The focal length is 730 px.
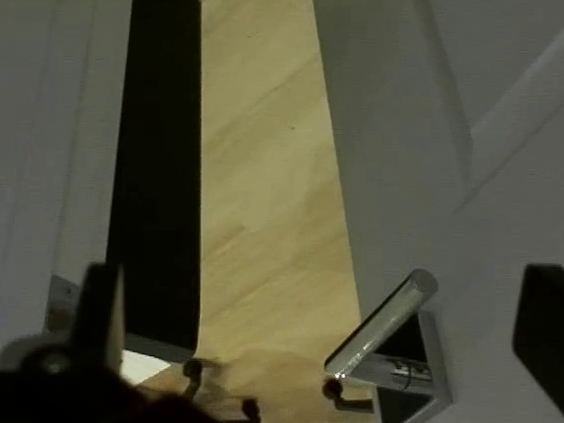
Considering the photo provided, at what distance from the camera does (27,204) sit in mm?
468

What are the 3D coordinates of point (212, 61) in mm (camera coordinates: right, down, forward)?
(-158, -337, 1642)

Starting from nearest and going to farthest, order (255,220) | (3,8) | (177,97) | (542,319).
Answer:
(542,319), (3,8), (177,97), (255,220)

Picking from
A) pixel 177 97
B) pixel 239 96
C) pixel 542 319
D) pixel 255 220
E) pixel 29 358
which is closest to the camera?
pixel 29 358

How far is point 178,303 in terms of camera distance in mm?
916

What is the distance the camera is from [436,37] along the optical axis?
1.960 feet

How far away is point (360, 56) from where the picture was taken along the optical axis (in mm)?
713

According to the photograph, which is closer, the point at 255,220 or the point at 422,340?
the point at 422,340

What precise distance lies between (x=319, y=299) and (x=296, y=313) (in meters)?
0.12

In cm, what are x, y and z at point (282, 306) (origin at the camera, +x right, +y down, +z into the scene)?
(-0.3, 33.8, 263.4)

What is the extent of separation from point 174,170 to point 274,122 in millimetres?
820

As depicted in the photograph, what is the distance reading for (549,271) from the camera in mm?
159

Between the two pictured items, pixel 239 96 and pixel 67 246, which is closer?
pixel 67 246

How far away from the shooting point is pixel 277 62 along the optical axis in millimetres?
1672

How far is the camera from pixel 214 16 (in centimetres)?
153.8

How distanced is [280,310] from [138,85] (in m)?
1.68

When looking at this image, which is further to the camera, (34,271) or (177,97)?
(177,97)

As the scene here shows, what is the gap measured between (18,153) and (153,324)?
0.42 metres

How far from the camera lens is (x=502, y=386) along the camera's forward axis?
43.3 cm

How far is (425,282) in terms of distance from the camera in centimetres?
42.7

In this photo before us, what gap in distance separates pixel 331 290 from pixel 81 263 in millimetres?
2118

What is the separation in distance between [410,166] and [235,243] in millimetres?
1702

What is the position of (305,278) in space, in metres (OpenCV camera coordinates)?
(0.073, 0.224, 2.488)
